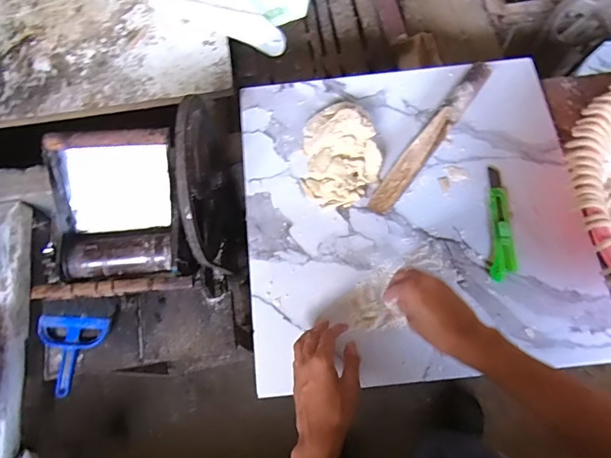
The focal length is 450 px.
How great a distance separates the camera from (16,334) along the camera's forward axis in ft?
2.892

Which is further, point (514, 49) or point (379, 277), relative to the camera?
point (514, 49)

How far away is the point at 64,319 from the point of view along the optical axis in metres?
0.849

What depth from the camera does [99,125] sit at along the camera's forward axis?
39.40 inches

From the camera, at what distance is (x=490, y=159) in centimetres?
70.0

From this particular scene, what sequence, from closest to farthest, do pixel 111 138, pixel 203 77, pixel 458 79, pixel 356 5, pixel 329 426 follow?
pixel 329 426
pixel 111 138
pixel 458 79
pixel 203 77
pixel 356 5

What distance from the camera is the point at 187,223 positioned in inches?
23.21

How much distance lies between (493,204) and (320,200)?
260mm

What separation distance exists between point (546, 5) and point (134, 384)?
59.54 inches

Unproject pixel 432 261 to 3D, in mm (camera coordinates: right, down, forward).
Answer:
(184, 47, 645)

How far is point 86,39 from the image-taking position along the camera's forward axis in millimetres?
1087

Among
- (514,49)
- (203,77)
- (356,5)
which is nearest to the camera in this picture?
(203,77)

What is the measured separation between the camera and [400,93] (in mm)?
748

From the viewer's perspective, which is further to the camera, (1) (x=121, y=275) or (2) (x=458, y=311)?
(1) (x=121, y=275)

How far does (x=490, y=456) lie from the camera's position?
0.717 meters

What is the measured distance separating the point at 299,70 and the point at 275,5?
22.4 cm

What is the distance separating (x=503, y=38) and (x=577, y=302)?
0.729 meters

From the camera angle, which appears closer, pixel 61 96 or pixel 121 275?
pixel 121 275

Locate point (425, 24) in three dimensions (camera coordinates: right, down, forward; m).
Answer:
(0.342, -0.585, 1.273)

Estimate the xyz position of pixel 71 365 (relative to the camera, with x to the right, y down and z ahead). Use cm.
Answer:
(-43.5, 25.4, 82.9)

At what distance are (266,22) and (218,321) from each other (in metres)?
0.663

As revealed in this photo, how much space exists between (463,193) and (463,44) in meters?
0.575

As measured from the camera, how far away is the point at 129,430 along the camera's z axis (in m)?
1.339
